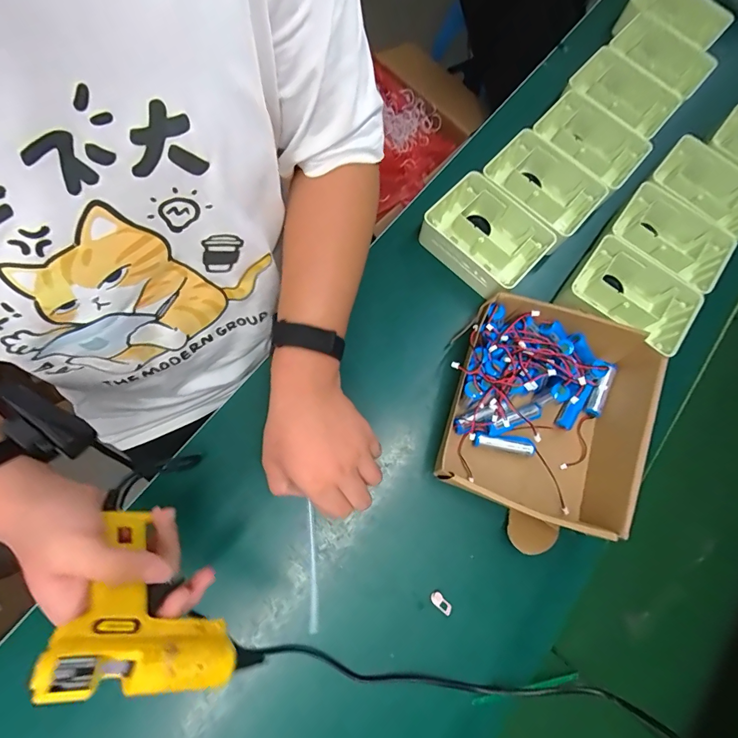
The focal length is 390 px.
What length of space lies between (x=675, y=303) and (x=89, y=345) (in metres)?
0.639

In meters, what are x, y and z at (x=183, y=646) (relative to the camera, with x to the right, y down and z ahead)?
(-0.127, 0.190, 0.270)

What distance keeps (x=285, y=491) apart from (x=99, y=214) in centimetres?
28.5

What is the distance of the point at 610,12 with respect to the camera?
65.3 centimetres

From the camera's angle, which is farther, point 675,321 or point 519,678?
point 675,321

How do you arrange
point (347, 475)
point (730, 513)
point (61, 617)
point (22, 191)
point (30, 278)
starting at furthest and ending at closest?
point (730, 513) → point (347, 475) → point (61, 617) → point (30, 278) → point (22, 191)

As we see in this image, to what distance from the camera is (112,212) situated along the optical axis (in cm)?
24.8

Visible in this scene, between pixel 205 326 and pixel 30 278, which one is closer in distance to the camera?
pixel 30 278

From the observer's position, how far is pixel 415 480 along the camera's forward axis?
1.458 ft

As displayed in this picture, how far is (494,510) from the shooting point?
17.23 inches

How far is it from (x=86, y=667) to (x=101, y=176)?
11.34 inches

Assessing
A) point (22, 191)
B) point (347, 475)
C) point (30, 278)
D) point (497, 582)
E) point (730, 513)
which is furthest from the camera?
point (730, 513)

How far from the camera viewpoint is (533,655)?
416 mm

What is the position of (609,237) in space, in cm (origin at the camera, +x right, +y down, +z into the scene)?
(30.1, -16.5, 49.2)

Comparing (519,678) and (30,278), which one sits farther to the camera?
(519,678)

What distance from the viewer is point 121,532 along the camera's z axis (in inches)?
12.21

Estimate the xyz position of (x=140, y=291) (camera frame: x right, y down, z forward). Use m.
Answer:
(-0.182, -0.062, 0.313)

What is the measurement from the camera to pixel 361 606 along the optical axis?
1.353 ft

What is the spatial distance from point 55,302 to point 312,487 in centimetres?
24.6

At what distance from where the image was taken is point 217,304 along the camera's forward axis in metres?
0.392

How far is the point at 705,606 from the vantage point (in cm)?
74.0

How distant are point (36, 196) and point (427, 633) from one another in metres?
0.476

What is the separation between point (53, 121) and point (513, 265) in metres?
0.494
